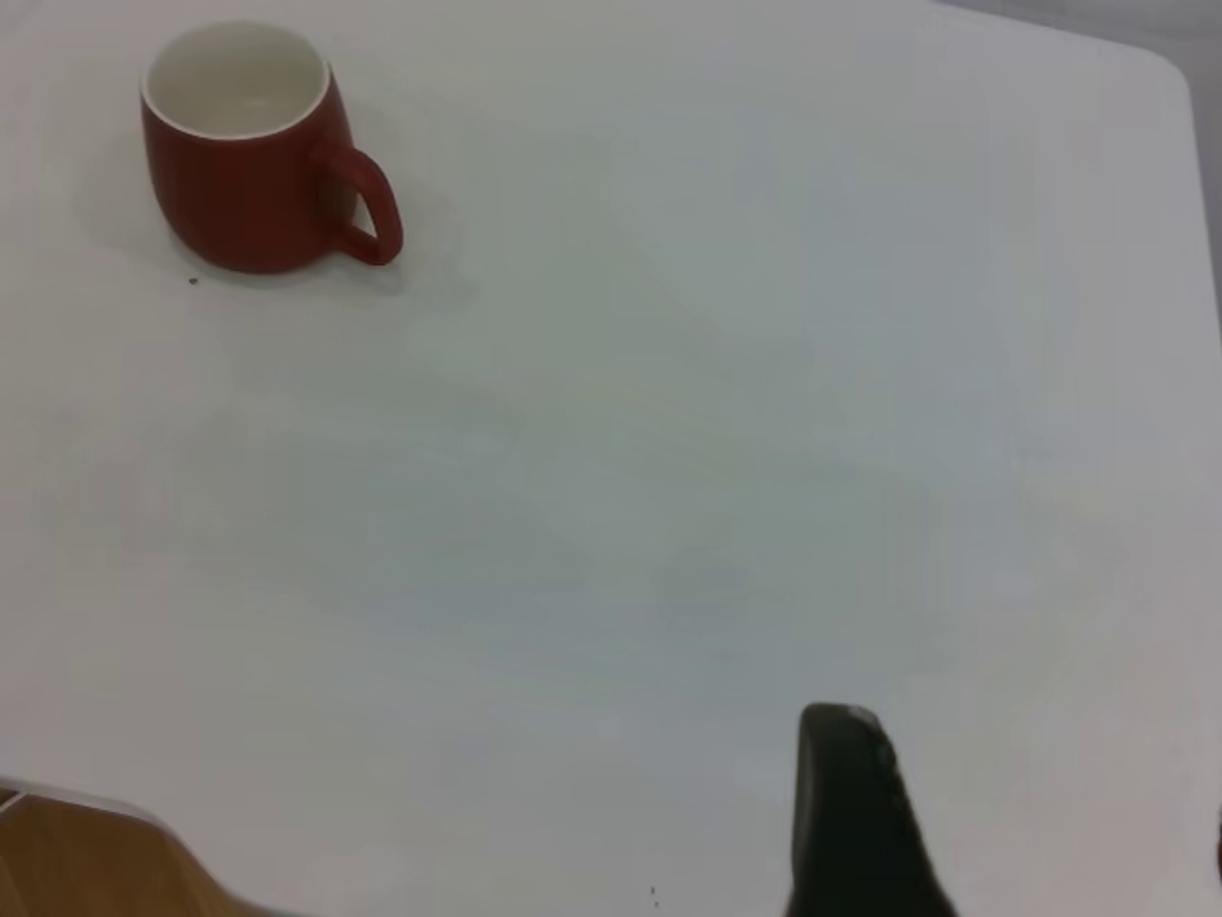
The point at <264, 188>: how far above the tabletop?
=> ~62 mm
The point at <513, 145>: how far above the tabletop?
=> ~0 mm
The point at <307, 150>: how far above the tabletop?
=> ~76 mm
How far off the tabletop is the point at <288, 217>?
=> ~43 mm
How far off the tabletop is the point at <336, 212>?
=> ~34 mm
